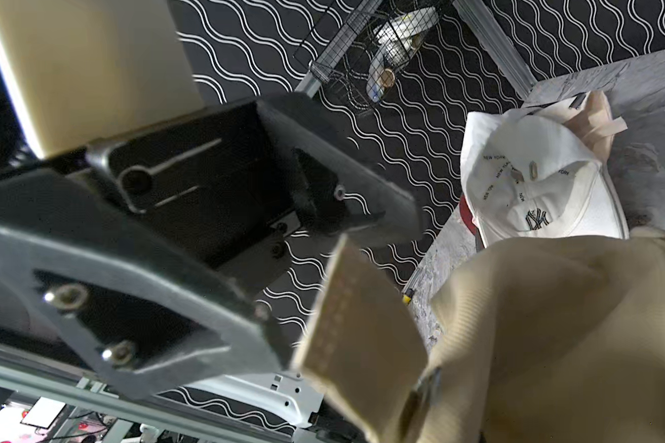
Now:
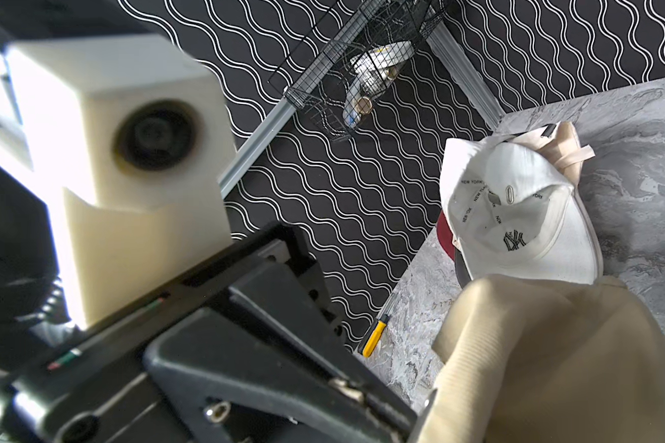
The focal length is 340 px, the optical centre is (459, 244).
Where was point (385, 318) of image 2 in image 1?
[410, 292]
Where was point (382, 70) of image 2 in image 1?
[405, 40]
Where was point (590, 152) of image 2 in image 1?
[623, 124]
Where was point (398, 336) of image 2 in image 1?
[422, 310]
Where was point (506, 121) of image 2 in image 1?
[537, 90]
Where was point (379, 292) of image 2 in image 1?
[405, 267]
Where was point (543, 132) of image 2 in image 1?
[572, 103]
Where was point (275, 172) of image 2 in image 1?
hidden
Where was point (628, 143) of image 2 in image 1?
out of view
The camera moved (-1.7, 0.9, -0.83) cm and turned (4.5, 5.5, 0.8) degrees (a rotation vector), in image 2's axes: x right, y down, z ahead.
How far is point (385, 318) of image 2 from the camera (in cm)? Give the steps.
In image 1: (410, 292)
Lens distortion: small
Without the rotation = (410, 292) rotated by (-4.5, -5.5, -0.8) degrees = (376, 322)
Shift in x = 376 − 385 = -9 px, too small to triangulate
Depth by eye ≈ 75.0 cm
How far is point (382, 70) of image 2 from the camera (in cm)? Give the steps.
In image 1: (405, 40)
Lens distortion: small, but non-square pixels can throw off triangulation
Depth by eye ≈ 65.3 cm
